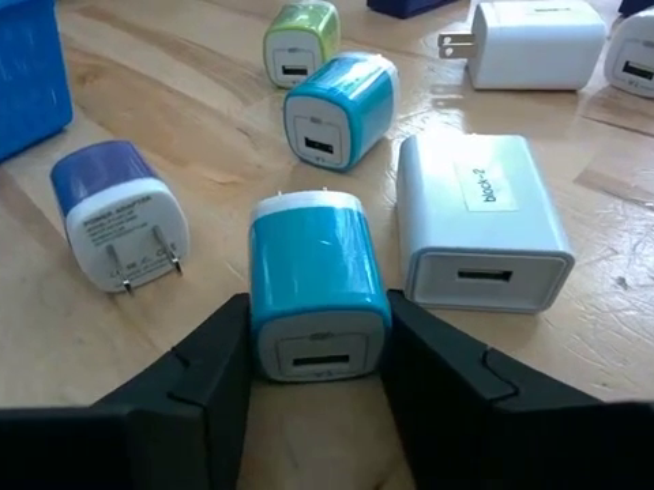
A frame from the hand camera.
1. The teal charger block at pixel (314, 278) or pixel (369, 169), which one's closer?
The teal charger block at pixel (314, 278).
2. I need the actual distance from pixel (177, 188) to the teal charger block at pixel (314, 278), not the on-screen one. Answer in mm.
91 millimeters.
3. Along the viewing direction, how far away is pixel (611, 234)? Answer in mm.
137 millimeters.
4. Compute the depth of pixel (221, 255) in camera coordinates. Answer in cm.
13.4 centimeters.
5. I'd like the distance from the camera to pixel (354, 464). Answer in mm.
91 millimeters.
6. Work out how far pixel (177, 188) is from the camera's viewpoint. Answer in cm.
15.8 centimeters.
